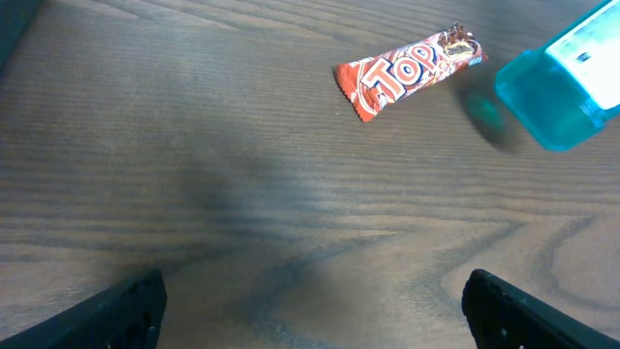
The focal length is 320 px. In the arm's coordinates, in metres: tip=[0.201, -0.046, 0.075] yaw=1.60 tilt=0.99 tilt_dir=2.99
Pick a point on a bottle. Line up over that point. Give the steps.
Bottle: pixel (572, 82)
Where the gripper would land: (267, 313)
Offset right in the image ≈ 0.178 m
Offset up in the image ≈ 0.137 m
Image right, in the arm's axes = (cos(yaw), sin(yaw)) = (cos(1.60), sin(1.60)) = (-0.029, 1.000)
Image up, in the arm's axes = (-sin(yaw), cos(yaw)) = (-1.000, -0.029)
Move = offset right * image right + offset up * image up = 0.178 * (-0.029, 1.000) + 0.137 * (-1.000, -0.029) = (-0.142, 0.174) m
New position = tip + move = (0.201, -0.046) + (-0.142, 0.174) = (0.059, 0.128) m
Distance to move = sqrt((-0.142)^2 + 0.174^2) = 0.225 m
Lined up before moving (within 0.02 m)? 0.225 >= 0.02, so no
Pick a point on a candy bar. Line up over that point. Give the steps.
Candy bar: pixel (407, 79)
Where the gripper would land: (267, 313)
Offset right in the image ≈ 0.099 m
Offset up in the image ≈ 0.180 m
Image right, in the arm's axes = (cos(yaw), sin(yaw)) = (cos(1.60), sin(1.60)) = (-0.029, 1.000)
Image up, in the arm's axes = (-sin(yaw), cos(yaw)) = (-1.000, -0.029)
Move = offset right * image right + offset up * image up = 0.099 * (-0.029, 1.000) + 0.180 * (-1.000, -0.029) = (-0.183, 0.094) m
New position = tip + move = (0.201, -0.046) + (-0.183, 0.094) = (0.018, 0.048) m
Distance to move = sqrt((-0.183)^2 + 0.094^2) = 0.206 m
Lined up before moving (within 0.02 m)? 0.206 >= 0.02, so no
